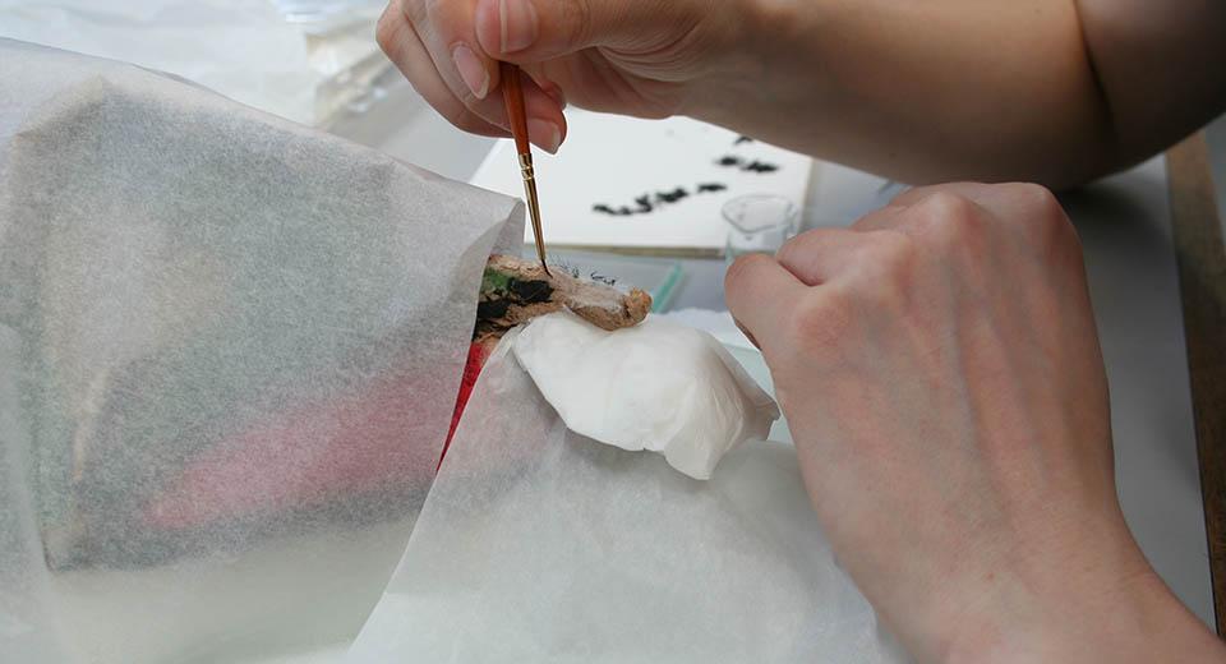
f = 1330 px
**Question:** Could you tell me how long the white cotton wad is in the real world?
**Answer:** 6.3 centimeters.

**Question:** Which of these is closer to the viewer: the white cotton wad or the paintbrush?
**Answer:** The white cotton wad.

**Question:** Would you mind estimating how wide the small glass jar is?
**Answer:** 2.5 centimeters.

